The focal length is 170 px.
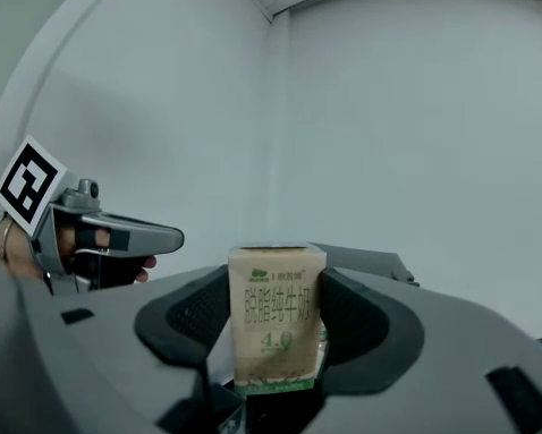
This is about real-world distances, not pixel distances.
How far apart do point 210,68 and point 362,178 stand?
854 mm

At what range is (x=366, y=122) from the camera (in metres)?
0.60

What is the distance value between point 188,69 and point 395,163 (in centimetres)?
94.1

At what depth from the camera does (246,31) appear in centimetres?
68.9

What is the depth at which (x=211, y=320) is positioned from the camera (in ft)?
0.26

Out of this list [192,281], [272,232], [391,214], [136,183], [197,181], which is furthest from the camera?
[272,232]

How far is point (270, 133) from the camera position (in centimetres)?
82.3

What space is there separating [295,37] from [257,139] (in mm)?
828

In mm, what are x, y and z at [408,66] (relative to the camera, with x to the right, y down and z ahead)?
(632, -658, 451)

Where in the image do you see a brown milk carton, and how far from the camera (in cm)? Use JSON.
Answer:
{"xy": [277, 316], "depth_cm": 8.9}

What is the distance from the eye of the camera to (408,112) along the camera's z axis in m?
0.49

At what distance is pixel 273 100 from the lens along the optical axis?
0.82 meters

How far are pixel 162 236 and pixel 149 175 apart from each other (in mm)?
496

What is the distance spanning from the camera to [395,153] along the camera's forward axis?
0.55 metres

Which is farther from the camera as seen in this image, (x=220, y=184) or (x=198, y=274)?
(x=220, y=184)

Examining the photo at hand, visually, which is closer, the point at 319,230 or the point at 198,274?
the point at 198,274

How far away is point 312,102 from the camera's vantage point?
73.0 centimetres

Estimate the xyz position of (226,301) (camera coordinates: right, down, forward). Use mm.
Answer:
(-25, 48, 92)
